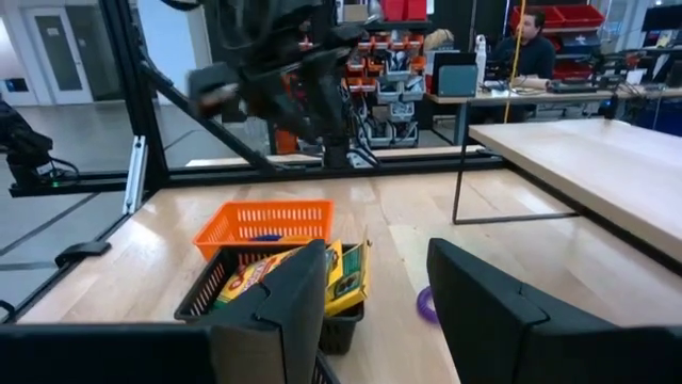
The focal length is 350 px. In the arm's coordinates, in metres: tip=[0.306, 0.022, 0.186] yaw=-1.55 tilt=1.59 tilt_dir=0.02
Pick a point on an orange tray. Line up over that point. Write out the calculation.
Orange tray: pixel (245, 220)
Where the gripper would land: below the picture
Error right in the picture ≈ -0.157 m
Error up in the picture ≈ 0.344 m
Picture right, in the arm's axes = (cos(yaw), sin(yaw)) = (cos(-1.55), sin(-1.55)) = (0.021, -1.000)
Picture up, in the arm's axes = (-sin(yaw), cos(yaw)) = (1.000, 0.021)
Move = error right × picture right + error up × picture up = -0.157 × (0.021, -1.000) + 0.344 × (1.000, 0.021) = (0.341, 0.164) m
Target = tip + move = (0.306, 0.022) + (0.341, 0.164) = (0.647, 0.186) m
Distance to move = √(0.341² + 0.164²) = 0.378 m
Lined up before the move (within 0.02 m)? 0.378 ≥ 0.02, so no
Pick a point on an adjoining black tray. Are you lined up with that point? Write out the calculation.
Adjoining black tray: pixel (232, 256)
Where the gripper would land: below the picture
Error right in the picture ≈ -0.139 m
Error up in the picture ≈ 0.234 m
Picture right, in the arm's axes = (cos(yaw), sin(yaw)) = (cos(-1.55), sin(-1.55)) = (0.021, -1.000)
Picture up, in the arm's axes = (-sin(yaw), cos(yaw)) = (1.000, 0.021)
Move = error right × picture right + error up × picture up = -0.139 × (0.021, -1.000) + 0.234 × (1.000, 0.021) = (0.231, 0.144) m
Target = tip + move = (0.306, 0.022) + (0.231, 0.144) = (0.537, 0.166) m
Distance to move = √(0.231² + 0.144²) = 0.272 m
Lined up (within 0.02 m)? 0.272 ≥ 0.02, so no
